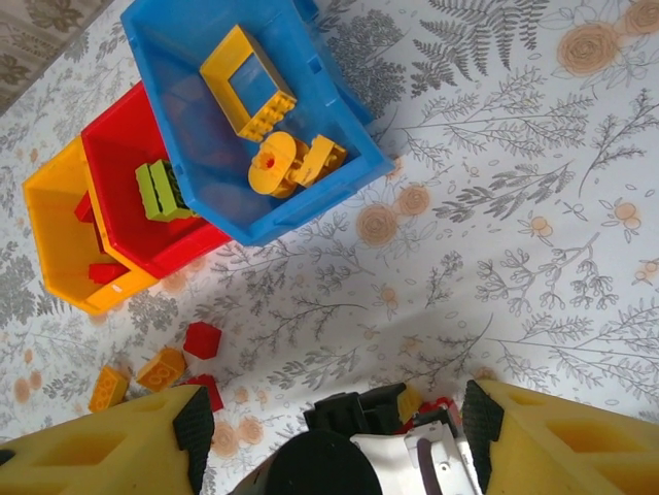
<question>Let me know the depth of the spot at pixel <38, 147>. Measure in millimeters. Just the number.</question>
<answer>608</answer>
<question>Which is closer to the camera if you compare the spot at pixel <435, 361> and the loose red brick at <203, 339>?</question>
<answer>spot at pixel <435, 361></answer>
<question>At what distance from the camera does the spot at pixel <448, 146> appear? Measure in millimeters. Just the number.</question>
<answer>351</answer>
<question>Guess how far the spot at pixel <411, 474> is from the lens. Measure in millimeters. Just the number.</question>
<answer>241</answer>
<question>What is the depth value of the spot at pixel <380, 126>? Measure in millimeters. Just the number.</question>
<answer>378</answer>
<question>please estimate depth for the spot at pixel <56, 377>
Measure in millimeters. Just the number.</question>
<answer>572</answer>
